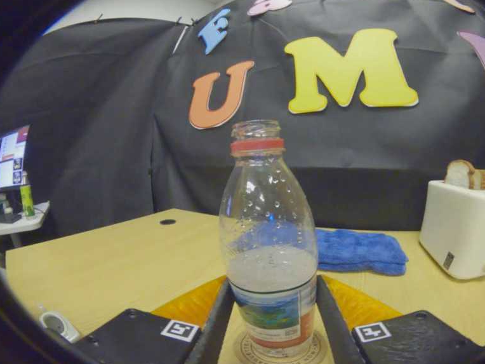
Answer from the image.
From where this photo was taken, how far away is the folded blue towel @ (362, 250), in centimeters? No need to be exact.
32 centimeters

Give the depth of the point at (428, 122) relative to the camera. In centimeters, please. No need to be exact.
30 centimeters

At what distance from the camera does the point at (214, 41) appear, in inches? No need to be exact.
33 inches

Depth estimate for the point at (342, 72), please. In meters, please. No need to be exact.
0.43 meters

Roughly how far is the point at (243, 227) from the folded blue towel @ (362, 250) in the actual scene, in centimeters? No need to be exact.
34 centimeters

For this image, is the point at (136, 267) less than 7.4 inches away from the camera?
Nope

